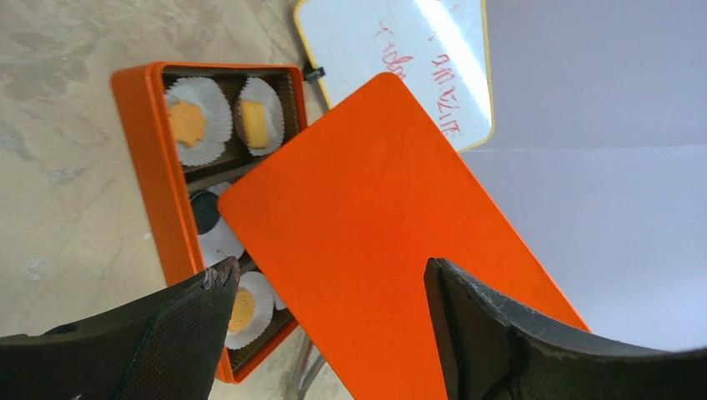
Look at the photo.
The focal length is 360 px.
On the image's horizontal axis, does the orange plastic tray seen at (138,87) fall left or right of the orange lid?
left
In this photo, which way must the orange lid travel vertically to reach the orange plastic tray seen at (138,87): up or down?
up
